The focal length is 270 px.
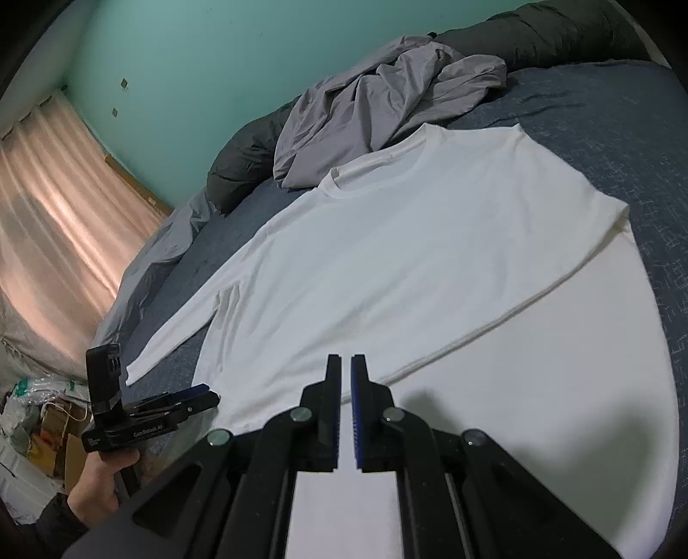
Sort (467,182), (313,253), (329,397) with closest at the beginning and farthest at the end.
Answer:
1. (329,397)
2. (467,182)
3. (313,253)

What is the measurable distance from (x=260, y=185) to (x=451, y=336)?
0.868m

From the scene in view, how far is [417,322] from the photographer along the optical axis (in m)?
0.182

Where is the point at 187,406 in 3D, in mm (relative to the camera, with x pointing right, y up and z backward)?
(-174, -124, -238)

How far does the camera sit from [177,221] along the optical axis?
1.126 m

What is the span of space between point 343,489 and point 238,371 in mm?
194

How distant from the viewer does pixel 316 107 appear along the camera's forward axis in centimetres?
49.1

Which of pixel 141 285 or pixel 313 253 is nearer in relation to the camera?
pixel 313 253

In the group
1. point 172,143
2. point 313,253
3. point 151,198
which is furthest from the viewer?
point 151,198

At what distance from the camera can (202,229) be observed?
1029 millimetres

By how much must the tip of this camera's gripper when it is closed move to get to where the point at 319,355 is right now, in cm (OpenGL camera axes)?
(-2.2, -1.5, -9.4)

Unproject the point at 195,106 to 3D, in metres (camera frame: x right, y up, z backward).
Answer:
(-0.771, 0.980, -0.948)

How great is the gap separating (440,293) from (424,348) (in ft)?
0.147

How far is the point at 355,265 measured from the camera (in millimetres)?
268

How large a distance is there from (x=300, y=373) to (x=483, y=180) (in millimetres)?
259

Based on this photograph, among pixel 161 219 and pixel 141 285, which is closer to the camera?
pixel 141 285

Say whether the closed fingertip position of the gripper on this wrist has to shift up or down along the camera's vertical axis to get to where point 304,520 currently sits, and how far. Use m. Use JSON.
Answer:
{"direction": "down", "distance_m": 0.114}

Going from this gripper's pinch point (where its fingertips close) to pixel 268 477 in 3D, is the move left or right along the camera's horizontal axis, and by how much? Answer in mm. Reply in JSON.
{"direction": "left", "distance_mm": 19}

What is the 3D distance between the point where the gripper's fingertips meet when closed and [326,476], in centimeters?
8.5

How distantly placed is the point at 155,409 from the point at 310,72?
3.863 feet

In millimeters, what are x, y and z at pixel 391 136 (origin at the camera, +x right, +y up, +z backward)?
(79, 268, -384)

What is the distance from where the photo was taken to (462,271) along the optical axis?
0.184 m

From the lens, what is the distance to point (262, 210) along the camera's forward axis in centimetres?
63.1

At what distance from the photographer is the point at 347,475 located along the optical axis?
13.9 centimetres

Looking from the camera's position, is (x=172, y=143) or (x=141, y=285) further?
(x=172, y=143)

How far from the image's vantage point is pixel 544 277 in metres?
0.135

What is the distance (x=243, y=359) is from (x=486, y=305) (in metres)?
0.262
